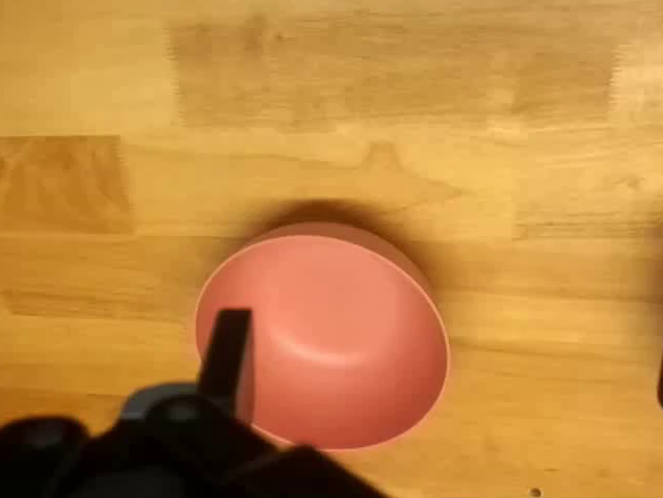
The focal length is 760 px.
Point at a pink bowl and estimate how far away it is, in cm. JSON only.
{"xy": [350, 347], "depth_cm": 56.8}
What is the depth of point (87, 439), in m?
0.110
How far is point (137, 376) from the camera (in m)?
0.632
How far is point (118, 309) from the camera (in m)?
0.601
